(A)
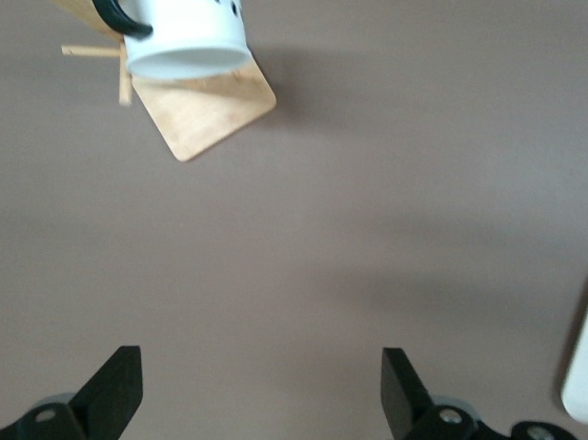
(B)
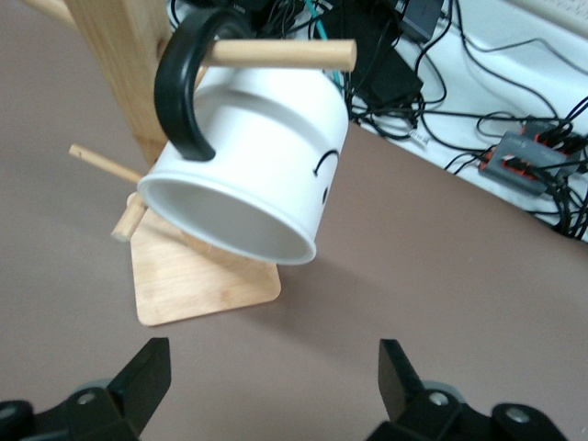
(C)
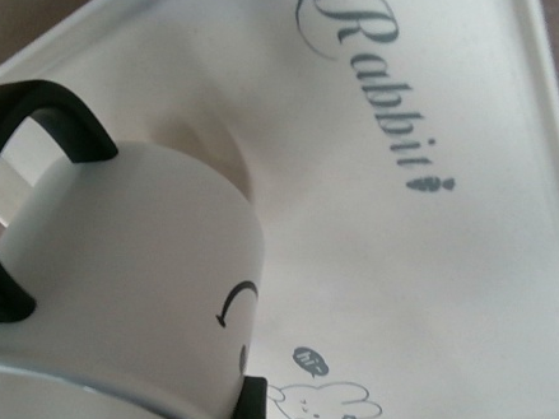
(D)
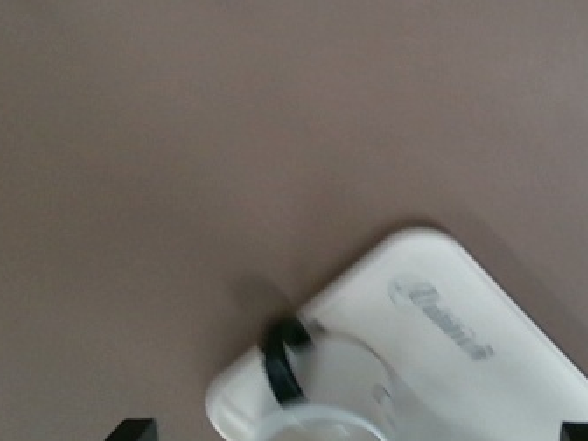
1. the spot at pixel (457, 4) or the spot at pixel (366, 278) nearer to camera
The spot at pixel (457, 4).
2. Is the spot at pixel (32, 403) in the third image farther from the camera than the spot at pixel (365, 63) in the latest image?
No.
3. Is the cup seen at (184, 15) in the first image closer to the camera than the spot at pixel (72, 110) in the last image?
Yes.
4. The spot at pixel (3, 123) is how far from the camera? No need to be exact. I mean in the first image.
About 57 cm.
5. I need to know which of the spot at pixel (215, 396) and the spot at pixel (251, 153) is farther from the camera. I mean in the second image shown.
The spot at pixel (215, 396).
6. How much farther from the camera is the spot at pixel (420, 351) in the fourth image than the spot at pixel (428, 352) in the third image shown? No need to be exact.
22 cm.
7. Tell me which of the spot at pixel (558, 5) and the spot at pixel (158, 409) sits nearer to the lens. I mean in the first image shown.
The spot at pixel (558, 5).
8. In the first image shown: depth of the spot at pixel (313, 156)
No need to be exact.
About 56 cm.
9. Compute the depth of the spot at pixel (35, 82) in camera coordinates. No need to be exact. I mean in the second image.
About 47 cm.
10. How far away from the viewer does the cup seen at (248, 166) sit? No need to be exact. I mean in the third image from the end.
About 15 cm.
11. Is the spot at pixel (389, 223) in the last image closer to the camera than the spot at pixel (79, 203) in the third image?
No.
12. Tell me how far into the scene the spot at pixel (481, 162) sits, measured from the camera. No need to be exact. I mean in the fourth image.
About 41 cm.
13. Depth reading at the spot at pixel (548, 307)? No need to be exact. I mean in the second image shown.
About 47 cm.
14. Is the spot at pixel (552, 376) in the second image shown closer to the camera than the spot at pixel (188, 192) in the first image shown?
Yes.
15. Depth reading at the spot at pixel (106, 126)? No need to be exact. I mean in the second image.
About 46 cm.
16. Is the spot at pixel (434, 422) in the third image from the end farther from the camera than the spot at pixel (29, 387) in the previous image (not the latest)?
No.
